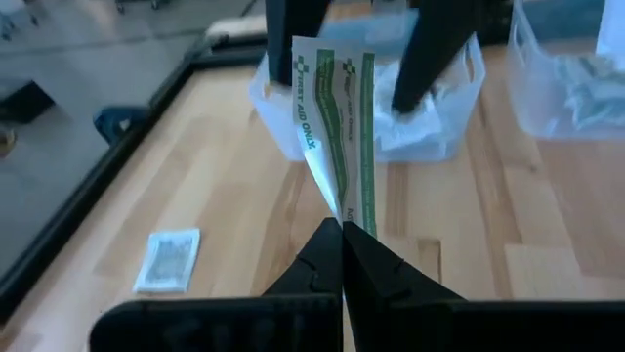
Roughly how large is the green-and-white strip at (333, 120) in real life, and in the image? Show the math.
Actual size ≈ 5.6 cm
Edges: (332, 39), (335, 217)
Apparent size = √((335 − 332)² + (217 − 39)²) = 178 px
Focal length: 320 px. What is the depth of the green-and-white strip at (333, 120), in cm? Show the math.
Depth = focal length × actual size ÷ apparent size = 320 × 5.6 ÷ 178 = 10.1 cm
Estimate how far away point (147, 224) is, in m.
0.32
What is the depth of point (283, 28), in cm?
10.8
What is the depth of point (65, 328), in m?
0.26
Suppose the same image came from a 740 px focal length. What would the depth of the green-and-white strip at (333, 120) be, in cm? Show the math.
Depth = focal length × actual size ÷ apparent size = 740 × 5.6 ÷ 178 = 23.3 cm
